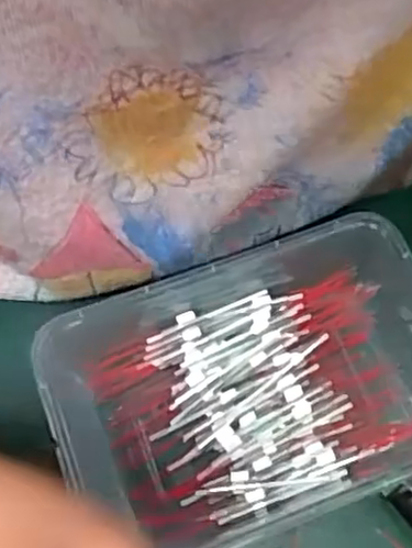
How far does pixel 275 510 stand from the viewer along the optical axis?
303 mm

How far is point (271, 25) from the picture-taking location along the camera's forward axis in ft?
0.79

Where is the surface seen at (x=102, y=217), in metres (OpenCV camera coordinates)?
(-0.043, -0.023, 0.297)

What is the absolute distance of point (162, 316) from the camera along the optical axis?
0.33 m

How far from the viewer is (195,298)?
1.075 ft

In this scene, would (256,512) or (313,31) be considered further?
(256,512)

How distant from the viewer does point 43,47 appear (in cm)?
22.8

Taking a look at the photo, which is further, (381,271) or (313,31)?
(381,271)

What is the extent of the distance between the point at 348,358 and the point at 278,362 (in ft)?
0.12

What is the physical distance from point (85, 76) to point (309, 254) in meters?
0.15

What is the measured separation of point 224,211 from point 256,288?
4.7cm

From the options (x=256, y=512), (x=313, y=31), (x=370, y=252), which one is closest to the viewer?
(x=313, y=31)

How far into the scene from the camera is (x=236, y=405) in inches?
13.01

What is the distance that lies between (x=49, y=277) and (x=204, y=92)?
0.373ft

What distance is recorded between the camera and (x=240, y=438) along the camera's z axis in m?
0.33

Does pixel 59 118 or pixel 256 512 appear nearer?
pixel 59 118

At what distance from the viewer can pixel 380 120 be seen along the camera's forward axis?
290 millimetres

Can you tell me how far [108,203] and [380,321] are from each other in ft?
0.47

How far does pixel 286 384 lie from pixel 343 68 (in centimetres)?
14.7

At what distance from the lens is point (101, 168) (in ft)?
0.92

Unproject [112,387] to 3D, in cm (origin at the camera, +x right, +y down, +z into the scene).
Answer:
(-4.4, 5.3, 33.7)

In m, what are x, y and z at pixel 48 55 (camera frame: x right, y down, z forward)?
(-0.050, -0.070, 0.231)

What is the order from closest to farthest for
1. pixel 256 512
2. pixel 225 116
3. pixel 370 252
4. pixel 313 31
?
pixel 313 31
pixel 225 116
pixel 256 512
pixel 370 252
